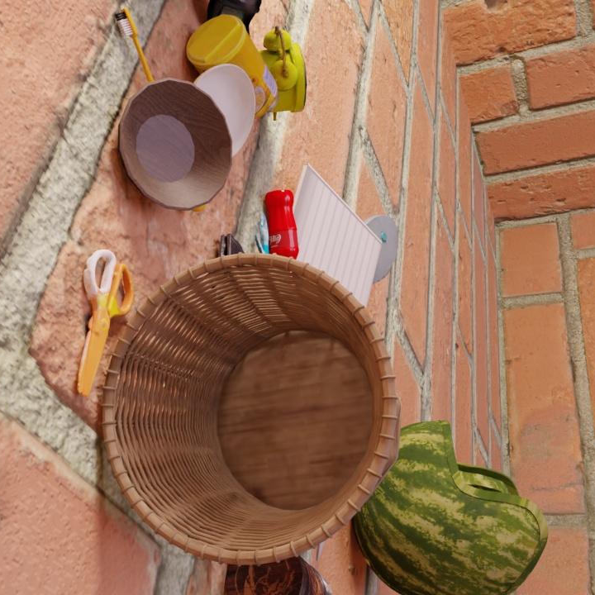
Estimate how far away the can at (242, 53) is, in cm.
82.6
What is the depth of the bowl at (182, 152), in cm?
68.4
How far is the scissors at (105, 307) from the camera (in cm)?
59.3
